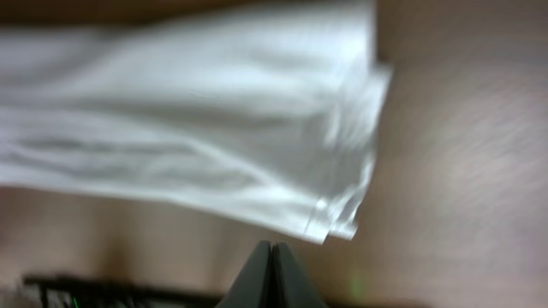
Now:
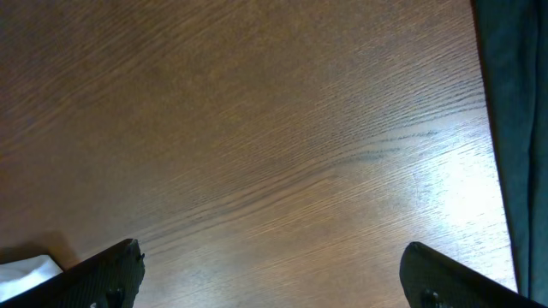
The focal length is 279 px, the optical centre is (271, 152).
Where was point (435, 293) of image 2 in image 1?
on the gripper
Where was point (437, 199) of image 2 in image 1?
out of view
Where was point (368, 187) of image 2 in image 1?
[485, 111]
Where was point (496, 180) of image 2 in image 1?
out of view
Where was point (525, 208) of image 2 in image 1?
out of view
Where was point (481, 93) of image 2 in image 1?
out of view
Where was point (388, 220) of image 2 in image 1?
[482, 163]
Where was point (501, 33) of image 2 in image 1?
out of view
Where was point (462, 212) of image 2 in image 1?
out of view
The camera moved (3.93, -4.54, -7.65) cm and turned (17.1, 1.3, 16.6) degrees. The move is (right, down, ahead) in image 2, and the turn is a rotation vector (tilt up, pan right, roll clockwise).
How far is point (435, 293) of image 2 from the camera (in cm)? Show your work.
Match in image 1: it moves with the camera, so can't triangulate
Depth ~ 7.7 cm
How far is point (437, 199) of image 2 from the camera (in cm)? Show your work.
Match in image 1: out of view, so can't triangulate
Depth ~ 27.0 cm
